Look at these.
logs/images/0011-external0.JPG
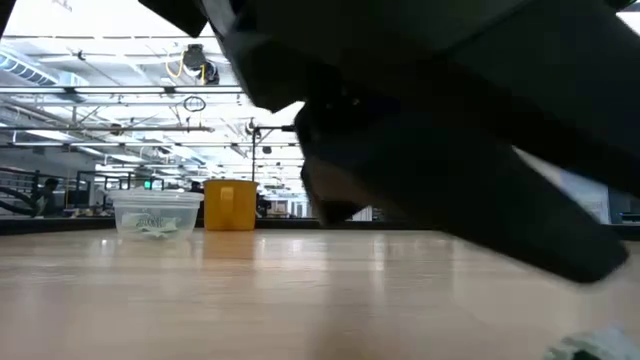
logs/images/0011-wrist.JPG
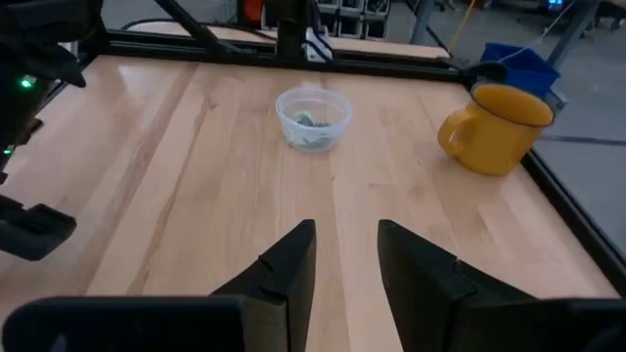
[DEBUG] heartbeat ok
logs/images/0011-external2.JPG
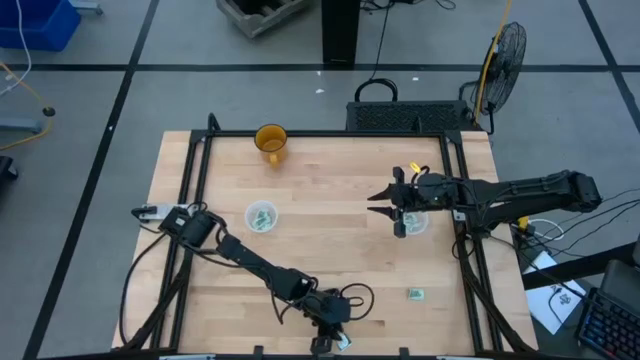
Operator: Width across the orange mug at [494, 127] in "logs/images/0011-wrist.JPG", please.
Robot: about 5.2 inches
